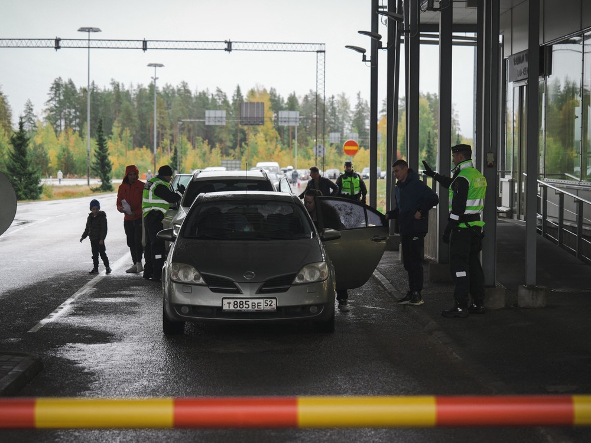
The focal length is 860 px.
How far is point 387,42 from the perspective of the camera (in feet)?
69.6

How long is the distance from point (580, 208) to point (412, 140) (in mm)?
3768

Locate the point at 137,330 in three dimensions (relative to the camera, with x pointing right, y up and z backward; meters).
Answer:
(-1.73, -1.20, -9.46)

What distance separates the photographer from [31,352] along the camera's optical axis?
8080 millimetres

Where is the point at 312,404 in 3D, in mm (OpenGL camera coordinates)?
(53, -583, -2750)

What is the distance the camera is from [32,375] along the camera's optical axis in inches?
279

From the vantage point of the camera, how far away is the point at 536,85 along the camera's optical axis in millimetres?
10334

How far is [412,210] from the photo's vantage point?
1117 cm

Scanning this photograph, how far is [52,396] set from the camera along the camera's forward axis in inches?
255

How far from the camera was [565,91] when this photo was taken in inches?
792

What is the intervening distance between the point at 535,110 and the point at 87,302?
6.27 m

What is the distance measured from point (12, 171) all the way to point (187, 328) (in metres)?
53.8

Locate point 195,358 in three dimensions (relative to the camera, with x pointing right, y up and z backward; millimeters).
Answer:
(-923, -1267, -7971)

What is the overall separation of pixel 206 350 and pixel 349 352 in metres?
1.38

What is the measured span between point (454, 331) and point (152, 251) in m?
6.07

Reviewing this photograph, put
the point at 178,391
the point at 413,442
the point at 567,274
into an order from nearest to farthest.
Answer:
the point at 413,442 → the point at 178,391 → the point at 567,274

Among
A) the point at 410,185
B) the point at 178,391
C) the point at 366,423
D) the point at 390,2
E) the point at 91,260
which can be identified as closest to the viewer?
the point at 366,423

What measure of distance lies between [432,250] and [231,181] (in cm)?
399

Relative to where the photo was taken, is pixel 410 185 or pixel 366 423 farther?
pixel 410 185

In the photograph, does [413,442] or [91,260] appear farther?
[91,260]

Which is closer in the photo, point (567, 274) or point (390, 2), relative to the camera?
point (567, 274)

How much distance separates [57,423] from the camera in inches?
107

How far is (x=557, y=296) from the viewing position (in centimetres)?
1155
